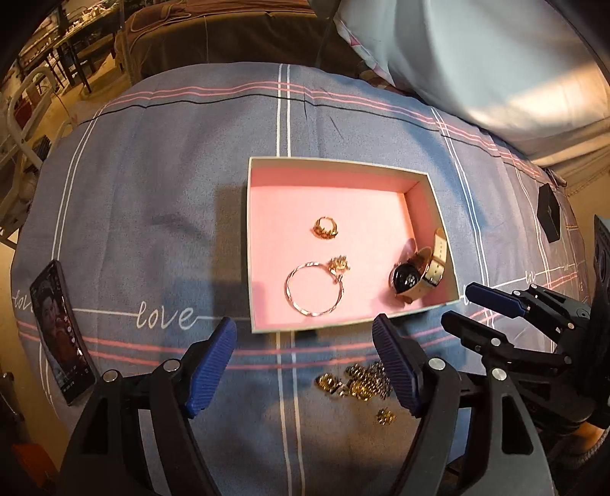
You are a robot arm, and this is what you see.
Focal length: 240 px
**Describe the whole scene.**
An open, shallow box holding a few pieces of jewellery and a watch sits on a patterned cloth, with a small pile of more jewellery in front of it. A phone lies off to the left, and black gripper arms reach in from the bottom and right. Furniture and other fabric are visible in the background.

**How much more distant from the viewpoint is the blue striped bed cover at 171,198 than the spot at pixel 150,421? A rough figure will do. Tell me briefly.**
0.07 m.

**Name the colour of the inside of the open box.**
Pink

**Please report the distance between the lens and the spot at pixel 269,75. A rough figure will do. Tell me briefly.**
Somewhere near 0.28 m.

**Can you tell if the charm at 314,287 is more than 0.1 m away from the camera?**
Yes

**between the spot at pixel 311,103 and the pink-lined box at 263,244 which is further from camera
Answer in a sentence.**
The spot at pixel 311,103 is the farther one.

